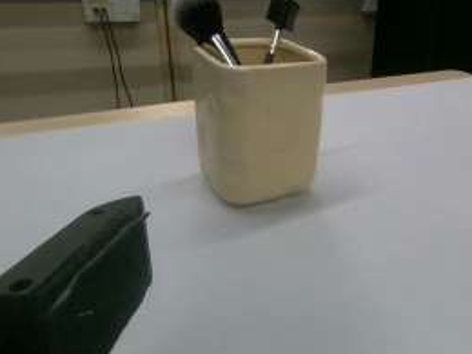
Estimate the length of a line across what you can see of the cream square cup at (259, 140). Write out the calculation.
True span ~ 13.3 cm
Opposite edges: (259, 39), (259, 202)
Apparent span = 202 - 39 = 163 px
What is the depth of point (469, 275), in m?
0.256
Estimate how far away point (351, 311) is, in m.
0.226
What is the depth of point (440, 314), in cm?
22.7
